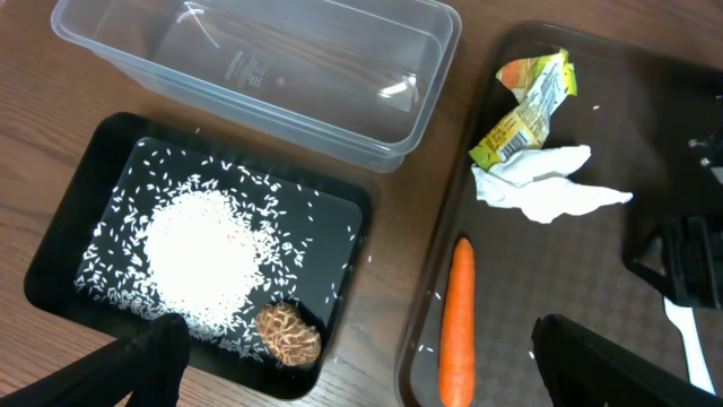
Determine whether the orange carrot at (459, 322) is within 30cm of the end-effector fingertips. yep
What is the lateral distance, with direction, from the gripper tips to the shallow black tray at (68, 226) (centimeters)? Around 27.5cm to the left.
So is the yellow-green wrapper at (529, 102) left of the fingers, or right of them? From what I can see, right.
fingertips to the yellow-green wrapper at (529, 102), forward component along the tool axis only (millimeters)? Roughly 261mm ahead of the tips.
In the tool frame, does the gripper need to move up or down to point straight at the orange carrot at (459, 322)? Move the gripper down.
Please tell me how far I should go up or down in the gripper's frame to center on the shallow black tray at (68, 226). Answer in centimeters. Go 9.5cm down.
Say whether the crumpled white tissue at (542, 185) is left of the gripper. nope
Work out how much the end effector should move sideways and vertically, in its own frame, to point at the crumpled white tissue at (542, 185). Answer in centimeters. It's 15.7cm to the right and 5.5cm down.
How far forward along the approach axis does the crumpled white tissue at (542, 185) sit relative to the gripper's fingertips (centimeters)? Roughly 22.5cm.
